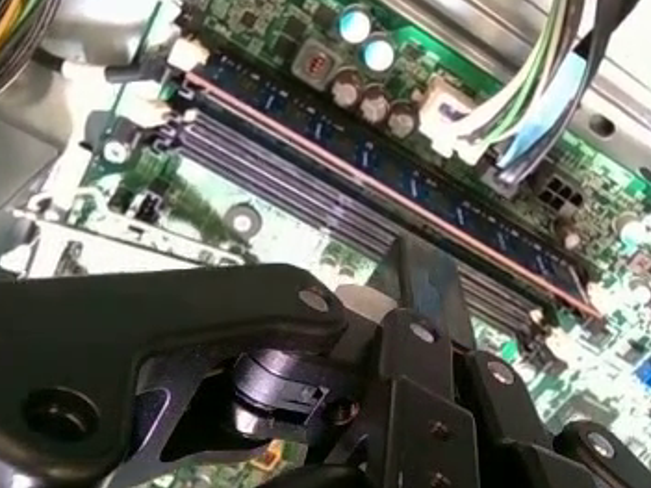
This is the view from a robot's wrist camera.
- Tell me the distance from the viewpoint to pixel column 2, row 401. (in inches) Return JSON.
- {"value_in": 2.7}
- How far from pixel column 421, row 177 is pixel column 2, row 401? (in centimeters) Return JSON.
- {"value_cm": 16.3}
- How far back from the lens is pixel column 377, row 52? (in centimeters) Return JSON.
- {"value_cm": 20.9}
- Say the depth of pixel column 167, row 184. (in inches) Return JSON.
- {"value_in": 9.4}
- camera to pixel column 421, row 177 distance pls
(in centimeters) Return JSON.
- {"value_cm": 21.7}
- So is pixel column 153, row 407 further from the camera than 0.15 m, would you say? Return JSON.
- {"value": false}
